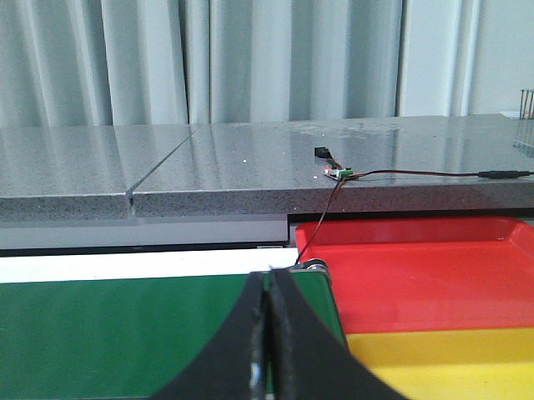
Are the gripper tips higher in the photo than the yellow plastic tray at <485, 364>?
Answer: Yes.
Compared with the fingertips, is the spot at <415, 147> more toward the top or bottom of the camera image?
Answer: The spot at <415, 147> is closer to the top edge than the fingertips.
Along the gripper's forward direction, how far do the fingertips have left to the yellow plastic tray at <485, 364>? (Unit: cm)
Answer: The yellow plastic tray at <485, 364> is 19.4 cm ahead.
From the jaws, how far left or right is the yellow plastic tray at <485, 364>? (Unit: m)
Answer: 0.191 m right, approximately.
